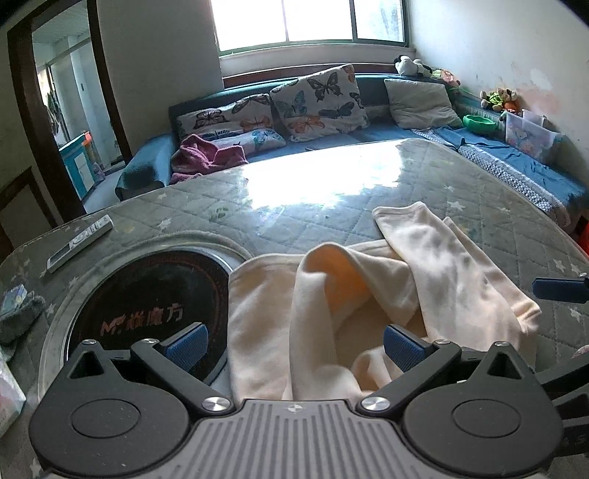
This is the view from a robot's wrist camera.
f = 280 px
Query: I'm wondering how far the surface at (444,47) is from the surface at (186,357).
Options: 14.5 ft | 10.1 ft
Result: 10.1 ft
Query: I'm wondering how far the surface at (443,236) is from the surface at (346,77).
Options: 5.8 ft | 1.9 ft | 3.3 ft
Result: 5.8 ft
Query: I'm wondering how far the surface at (252,143) is from the surface at (76,184).
Options: 3.5 ft | 7.3 ft
Result: 7.3 ft
Query: Of the surface at (252,143) and the surface at (186,357), which has the smaller depth?
Options: the surface at (186,357) | the surface at (252,143)
Result: the surface at (186,357)
Query: Which object, the surface at (444,47) or the surface at (183,179), has more distance to the camera?
Options: the surface at (183,179) | the surface at (444,47)
Result: the surface at (444,47)
Query: I wonder if the surface at (76,184) is further away from the camera than the surface at (443,236).
Options: No | Yes
Result: Yes
Query: Estimate depth: the surface at (346,77).
Options: 9.0 ft | 5.2 ft
Result: 5.2 ft
